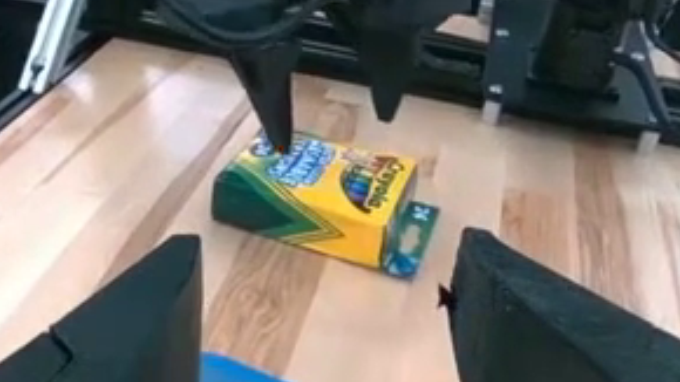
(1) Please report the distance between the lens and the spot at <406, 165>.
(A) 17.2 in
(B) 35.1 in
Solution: A
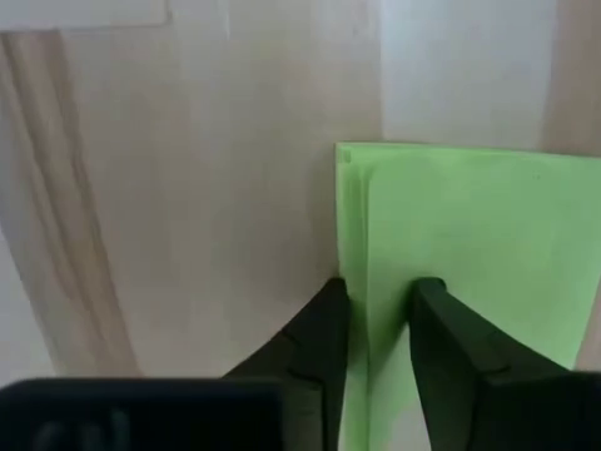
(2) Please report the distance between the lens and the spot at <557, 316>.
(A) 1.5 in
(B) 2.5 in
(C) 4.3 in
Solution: C
